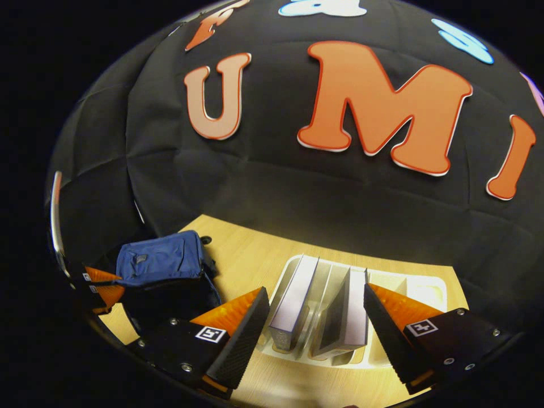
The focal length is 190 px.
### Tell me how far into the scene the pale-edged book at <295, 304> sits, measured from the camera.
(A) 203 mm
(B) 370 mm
A

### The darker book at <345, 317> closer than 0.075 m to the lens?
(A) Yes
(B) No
B

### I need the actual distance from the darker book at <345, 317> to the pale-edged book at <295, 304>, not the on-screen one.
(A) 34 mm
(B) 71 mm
B

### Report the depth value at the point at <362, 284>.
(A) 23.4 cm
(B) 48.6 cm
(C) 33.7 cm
A

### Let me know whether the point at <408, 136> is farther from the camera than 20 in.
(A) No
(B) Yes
A

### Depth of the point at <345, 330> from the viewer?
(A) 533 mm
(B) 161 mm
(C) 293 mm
B

